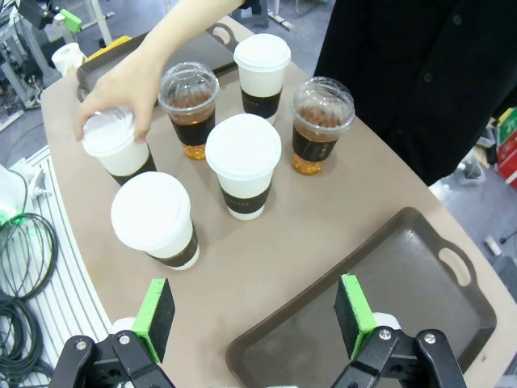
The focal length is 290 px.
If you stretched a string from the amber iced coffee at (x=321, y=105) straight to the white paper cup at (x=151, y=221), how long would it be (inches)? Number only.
10
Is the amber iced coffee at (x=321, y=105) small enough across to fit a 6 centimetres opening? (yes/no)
No.
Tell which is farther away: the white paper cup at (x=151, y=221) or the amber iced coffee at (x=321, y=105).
amber iced coffee
